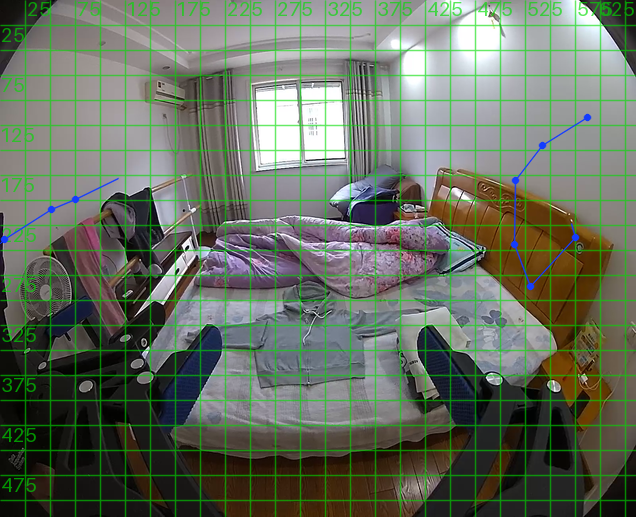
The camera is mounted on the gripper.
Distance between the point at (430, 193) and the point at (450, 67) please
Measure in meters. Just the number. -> 1.41
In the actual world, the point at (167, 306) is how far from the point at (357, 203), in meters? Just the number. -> 2.28
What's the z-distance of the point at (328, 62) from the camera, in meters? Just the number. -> 2.77
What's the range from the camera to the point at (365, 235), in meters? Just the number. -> 1.60
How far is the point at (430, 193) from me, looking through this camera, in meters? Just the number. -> 2.46
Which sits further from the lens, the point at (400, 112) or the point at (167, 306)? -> point at (400, 112)
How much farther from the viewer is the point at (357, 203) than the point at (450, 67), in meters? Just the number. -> 1.20
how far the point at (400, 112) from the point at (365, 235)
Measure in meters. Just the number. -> 2.40
